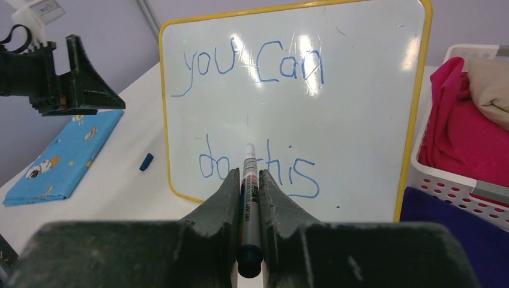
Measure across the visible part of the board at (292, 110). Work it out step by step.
Actual size: about 33.4 cm
Edges: (163, 110), (416, 110)
Apparent size = 416 - 163 = 253 px
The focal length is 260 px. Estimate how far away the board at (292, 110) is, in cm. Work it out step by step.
Depth = focal length * actual size / apparent size = 260 * 33.4 / 253 = 34.3 cm
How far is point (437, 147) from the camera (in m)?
0.345
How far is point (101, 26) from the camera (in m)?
0.777
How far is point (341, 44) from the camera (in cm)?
28.1
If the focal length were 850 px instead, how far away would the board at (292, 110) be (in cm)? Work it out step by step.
Depth = focal length * actual size / apparent size = 850 * 33.4 / 253 = 112.2 cm
